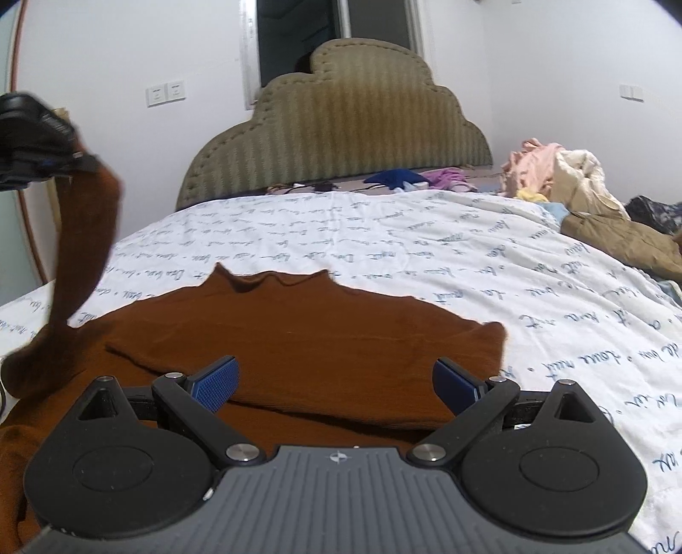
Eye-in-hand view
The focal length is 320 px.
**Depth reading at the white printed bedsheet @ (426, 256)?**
Approx. 1.5 feet

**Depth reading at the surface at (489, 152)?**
Approx. 6.9 feet

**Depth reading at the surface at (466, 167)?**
Approx. 6.5 feet

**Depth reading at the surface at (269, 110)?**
Approx. 4.2 feet

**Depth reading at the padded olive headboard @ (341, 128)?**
Approx. 4.8 feet

